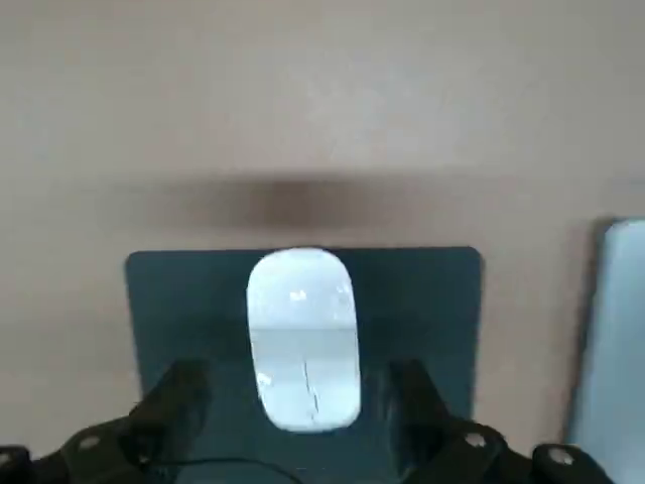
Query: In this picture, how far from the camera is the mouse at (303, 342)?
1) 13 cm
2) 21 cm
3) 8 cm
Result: 2)
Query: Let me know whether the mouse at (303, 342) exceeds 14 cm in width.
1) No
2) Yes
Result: 1)
